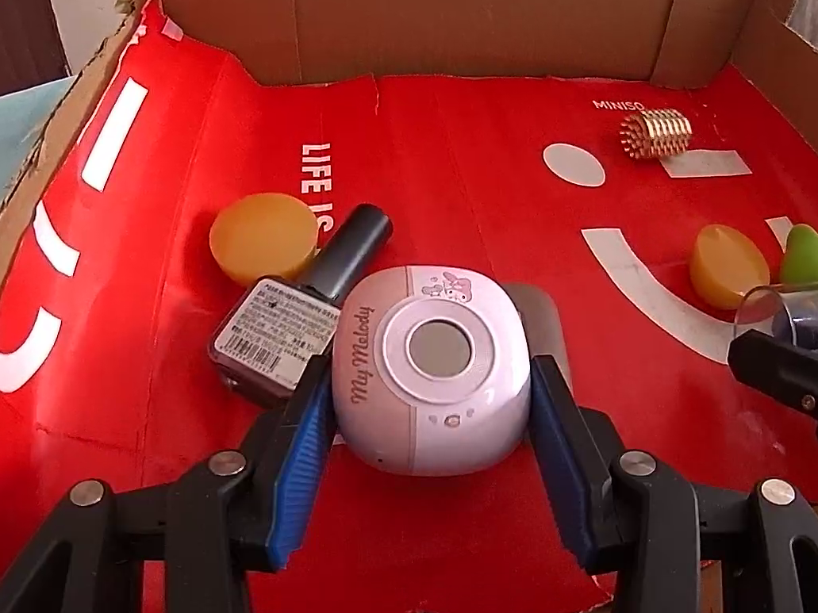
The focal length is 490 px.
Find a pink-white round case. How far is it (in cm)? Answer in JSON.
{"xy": [431, 355], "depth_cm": 10.3}
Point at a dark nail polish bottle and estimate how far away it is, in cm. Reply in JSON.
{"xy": [281, 323], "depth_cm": 13.1}
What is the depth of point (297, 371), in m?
0.123
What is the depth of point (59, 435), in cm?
9.4
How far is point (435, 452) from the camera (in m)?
0.094
